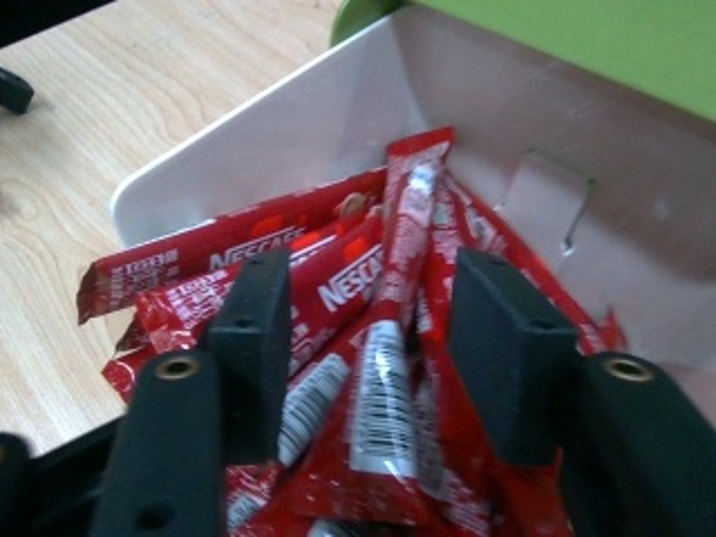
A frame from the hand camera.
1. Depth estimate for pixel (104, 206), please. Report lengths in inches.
10.6
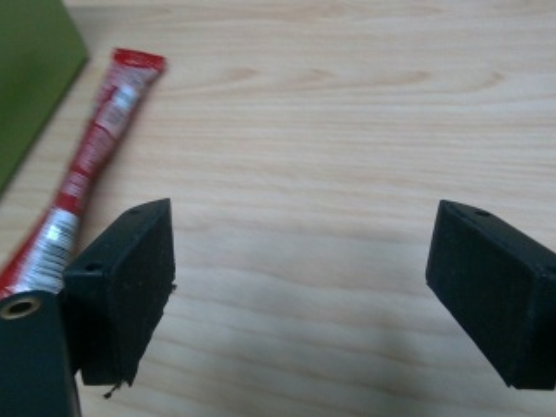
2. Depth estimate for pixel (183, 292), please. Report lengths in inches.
5.1
